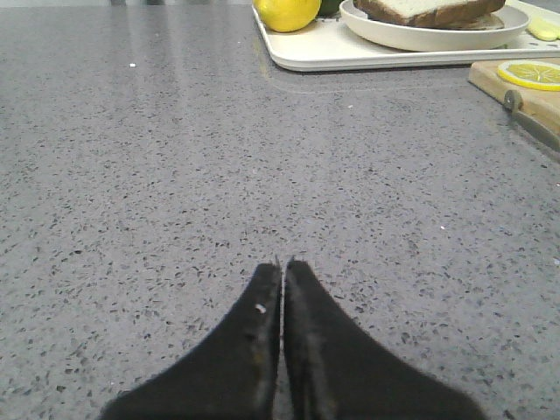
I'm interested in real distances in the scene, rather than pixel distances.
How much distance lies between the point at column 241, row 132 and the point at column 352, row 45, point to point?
0.228 m

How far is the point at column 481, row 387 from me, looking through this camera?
0.143 m

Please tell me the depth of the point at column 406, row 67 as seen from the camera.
0.408 m

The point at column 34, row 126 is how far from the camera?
0.305 m

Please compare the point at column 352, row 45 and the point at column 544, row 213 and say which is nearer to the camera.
the point at column 544, row 213

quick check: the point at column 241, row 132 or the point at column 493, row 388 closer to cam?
the point at column 493, row 388

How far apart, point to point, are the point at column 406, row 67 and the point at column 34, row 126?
0.318 m

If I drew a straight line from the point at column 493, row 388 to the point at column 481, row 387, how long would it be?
0.004 m

